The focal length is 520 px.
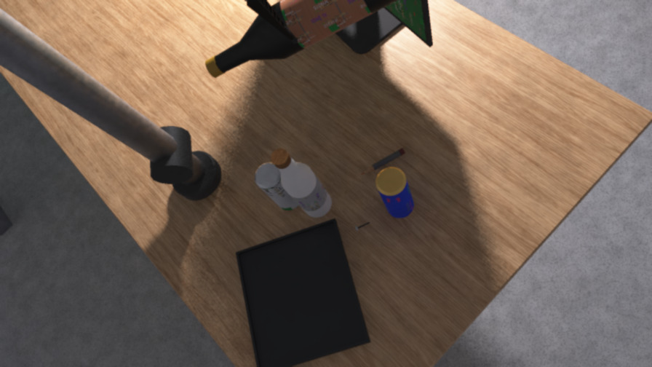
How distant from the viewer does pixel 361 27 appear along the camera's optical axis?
1.176 metres

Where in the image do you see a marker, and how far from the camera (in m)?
[385, 160], 1.036 m

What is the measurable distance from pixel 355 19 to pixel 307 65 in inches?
18.53

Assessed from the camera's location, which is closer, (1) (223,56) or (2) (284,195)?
(1) (223,56)

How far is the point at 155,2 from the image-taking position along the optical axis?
139.6 cm

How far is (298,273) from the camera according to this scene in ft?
3.296

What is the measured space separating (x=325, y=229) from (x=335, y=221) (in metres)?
0.027

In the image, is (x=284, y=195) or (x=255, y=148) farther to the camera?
(x=255, y=148)

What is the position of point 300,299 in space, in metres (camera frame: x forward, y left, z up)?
(0.984, 0.048, -0.221)

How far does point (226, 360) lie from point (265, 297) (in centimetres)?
106.8

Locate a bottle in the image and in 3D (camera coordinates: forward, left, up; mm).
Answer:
(302, 25), at (723, 33, 220)

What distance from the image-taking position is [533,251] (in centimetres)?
91.2

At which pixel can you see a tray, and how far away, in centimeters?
(300, 297), 98.6 centimeters

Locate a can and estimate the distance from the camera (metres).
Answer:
(273, 186), 0.944 metres

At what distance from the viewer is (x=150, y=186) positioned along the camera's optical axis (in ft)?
3.856

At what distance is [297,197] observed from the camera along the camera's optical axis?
36.95 inches

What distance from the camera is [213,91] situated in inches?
48.45

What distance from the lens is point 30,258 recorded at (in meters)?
2.348

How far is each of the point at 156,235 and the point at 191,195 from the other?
0.404 ft

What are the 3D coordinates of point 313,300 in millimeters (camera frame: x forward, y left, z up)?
(978, 24, -221)

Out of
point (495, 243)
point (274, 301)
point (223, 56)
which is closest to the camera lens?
point (223, 56)
